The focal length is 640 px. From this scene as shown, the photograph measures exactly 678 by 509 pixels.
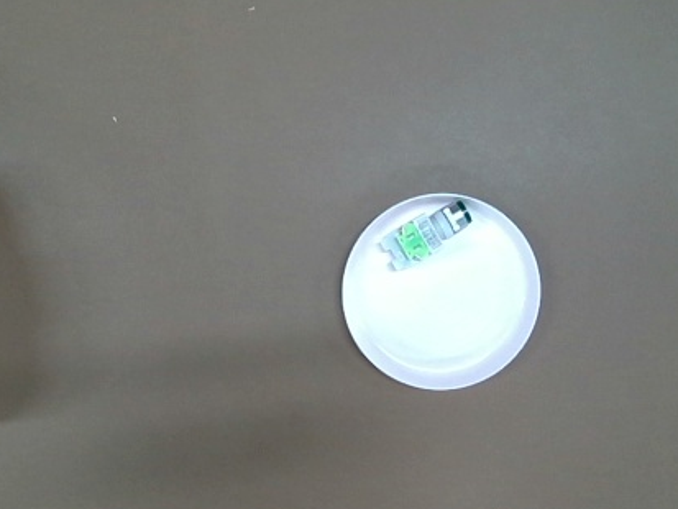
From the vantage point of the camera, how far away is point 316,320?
61.3 centimetres

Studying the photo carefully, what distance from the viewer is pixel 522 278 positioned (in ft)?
1.966

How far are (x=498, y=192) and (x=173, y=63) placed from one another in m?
0.330

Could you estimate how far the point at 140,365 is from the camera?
2.042 feet

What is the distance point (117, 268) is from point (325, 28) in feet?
0.993

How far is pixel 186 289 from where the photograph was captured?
2.027 ft

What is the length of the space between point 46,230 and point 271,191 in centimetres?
22.5

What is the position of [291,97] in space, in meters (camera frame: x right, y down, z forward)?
(-0.045, -0.146, 0.607)

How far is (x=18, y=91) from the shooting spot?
24.37 inches

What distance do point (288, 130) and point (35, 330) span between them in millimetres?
320

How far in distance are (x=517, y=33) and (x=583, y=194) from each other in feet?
0.524

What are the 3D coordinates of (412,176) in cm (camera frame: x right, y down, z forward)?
(6.9, -7.3, 60.5)

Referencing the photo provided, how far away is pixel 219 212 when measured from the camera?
0.614 meters

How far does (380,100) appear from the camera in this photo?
0.604 meters

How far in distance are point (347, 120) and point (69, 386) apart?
14.93 inches

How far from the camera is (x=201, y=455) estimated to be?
2.043ft

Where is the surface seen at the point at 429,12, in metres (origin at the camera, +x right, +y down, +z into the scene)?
(0.083, -0.222, 0.599)

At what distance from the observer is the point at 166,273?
61.9 centimetres
